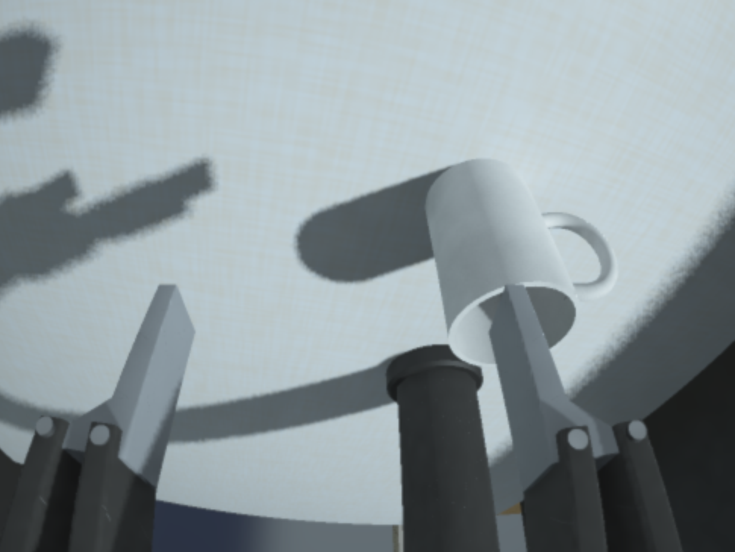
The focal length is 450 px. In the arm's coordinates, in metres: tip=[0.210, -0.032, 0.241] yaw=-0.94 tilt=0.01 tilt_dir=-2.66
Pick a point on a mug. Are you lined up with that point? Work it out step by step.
Mug: at (502, 250)
Spot straight below the gripper: (346, 90)
Gap right in the image ≈ 0.072 m
Gap up in the image ≈ -0.041 m
Image right, in the arm's axes = (cos(yaw), sin(yaw)) = (cos(-0.94), sin(-0.94)) = (0.590, -0.808)
Image up, in the arm's axes = (-sin(yaw), cos(yaw)) = (0.808, 0.590)
Move = gap right * image right + gap up * image up = 0.072 * (0.590, -0.808) + (-0.041) * (0.808, 0.590) = (0.009, -0.082) m
New position = tip + move = (0.210, -0.032) + (0.009, -0.082) = (0.219, -0.114) m
Distance to move = sqrt(0.009^2 + (-0.082)^2) = 0.082 m
Lined up (within 0.02 m)? 0.082 >= 0.02, so no
